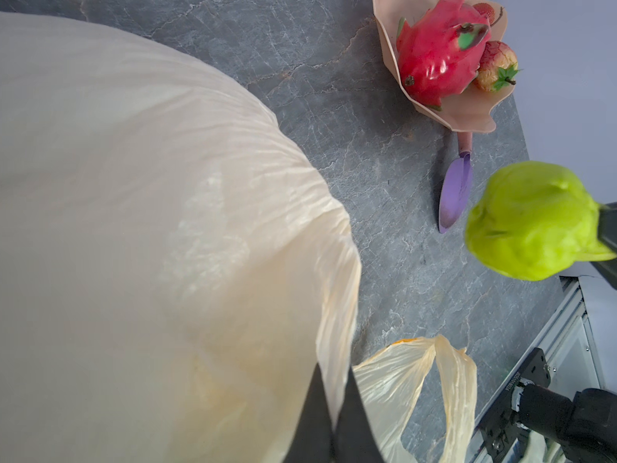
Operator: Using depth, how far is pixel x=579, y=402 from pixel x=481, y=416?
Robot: 12.2 cm.
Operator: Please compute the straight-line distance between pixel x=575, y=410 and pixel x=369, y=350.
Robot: 28.9 cm.
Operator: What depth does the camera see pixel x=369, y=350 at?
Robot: 30.4 cm.
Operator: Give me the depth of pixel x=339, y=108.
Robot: 30.6 cm.
